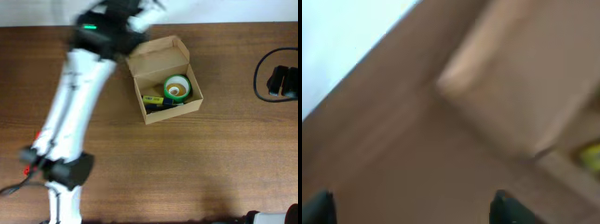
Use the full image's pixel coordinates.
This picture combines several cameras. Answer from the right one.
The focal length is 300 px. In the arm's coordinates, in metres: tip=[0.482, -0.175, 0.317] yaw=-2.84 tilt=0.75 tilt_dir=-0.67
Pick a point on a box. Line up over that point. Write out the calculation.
Box: pixel (555, 52)
Going straight down, the gripper lands at: (535, 159)
Offset right in the picture ≈ 0.034 m
Offset up in the picture ≈ 0.117 m
Picture right, in the arm's axes = (cos(yaw), sin(yaw)) = (cos(-2.84), sin(-2.84)) = (-0.955, -0.297)
Picture up, in the arm's axes = (-sin(yaw), cos(yaw)) = (0.297, -0.955)
Move = offset right * picture right + offset up * picture up = 0.034 * (-0.955, -0.297) + 0.117 * (0.297, -0.955) = (0.002, -0.122) m
New position = tip + move = (0.482, -0.175) + (0.002, -0.122) = (0.484, -0.297) m
Distance to move = sqrt(0.002^2 + (-0.122)^2) = 0.122 m
Lined up before the move (within 0.02 m)? 0.122 >= 0.02, so no
